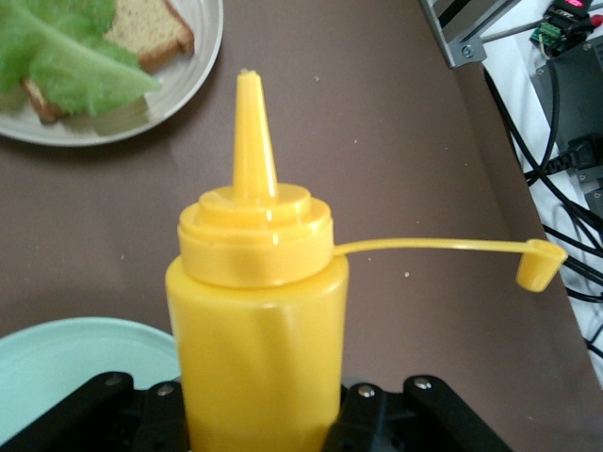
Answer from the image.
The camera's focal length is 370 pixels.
Prompt: Pixel 108,298 and pixel 336,110: which one is nearer to the camera?
Response: pixel 108,298

Prompt: In terms of depth, which comes first from the camera: pixel 127,323 or pixel 507,141?
Response: pixel 127,323

Prompt: Please identify which of pixel 116,291 and pixel 204,382 is nearest the camera.
Response: pixel 204,382

